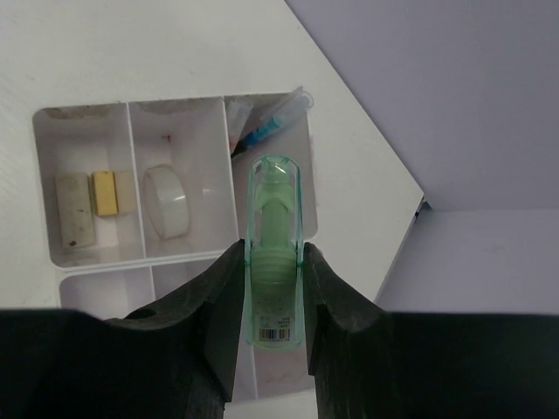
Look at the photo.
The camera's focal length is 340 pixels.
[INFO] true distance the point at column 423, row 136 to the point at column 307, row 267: 14.8 inches.
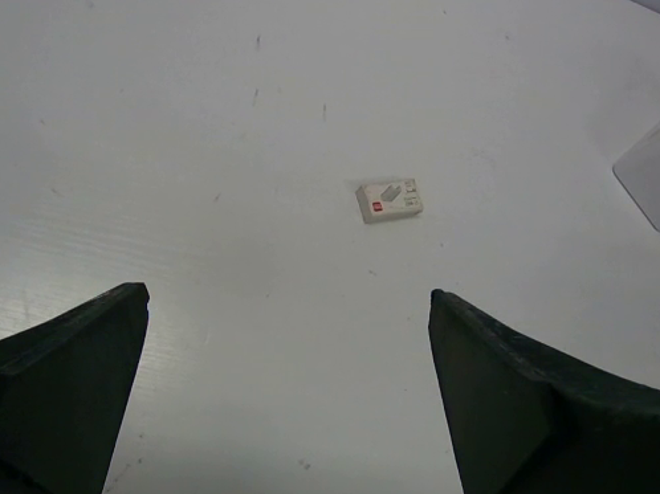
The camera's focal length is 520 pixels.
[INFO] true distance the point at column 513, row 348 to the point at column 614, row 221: 21.5 inches.
